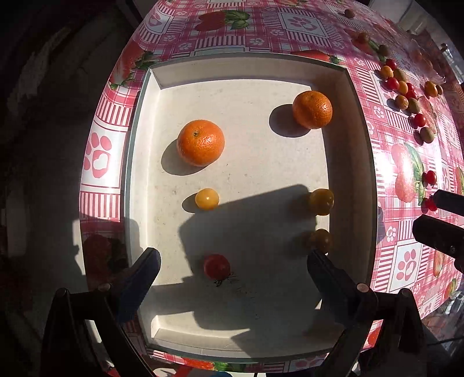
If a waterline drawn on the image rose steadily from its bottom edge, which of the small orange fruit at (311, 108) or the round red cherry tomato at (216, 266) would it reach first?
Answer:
The round red cherry tomato
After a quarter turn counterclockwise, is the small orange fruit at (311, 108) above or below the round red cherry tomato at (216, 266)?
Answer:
Above
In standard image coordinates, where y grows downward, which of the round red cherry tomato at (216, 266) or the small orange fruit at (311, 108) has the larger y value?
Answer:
The round red cherry tomato
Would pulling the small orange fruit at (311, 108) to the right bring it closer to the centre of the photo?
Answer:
No
